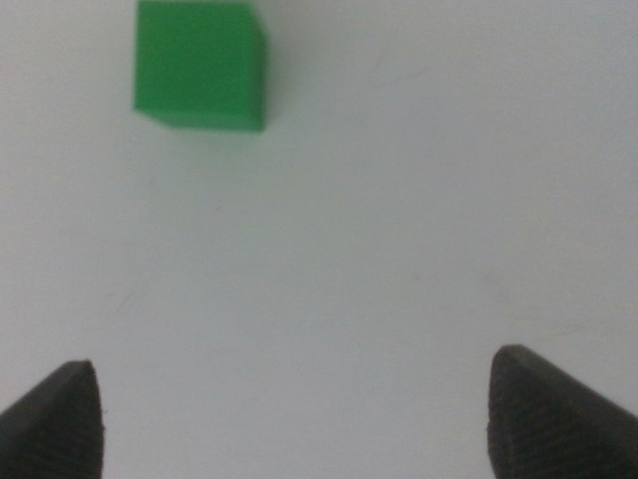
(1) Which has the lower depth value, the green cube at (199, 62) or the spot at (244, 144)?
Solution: the green cube at (199, 62)
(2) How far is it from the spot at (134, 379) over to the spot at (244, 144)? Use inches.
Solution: 5.3 inches
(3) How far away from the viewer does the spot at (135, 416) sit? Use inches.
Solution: 12.8 inches
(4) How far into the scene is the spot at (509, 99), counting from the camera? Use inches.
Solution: 12.0 inches
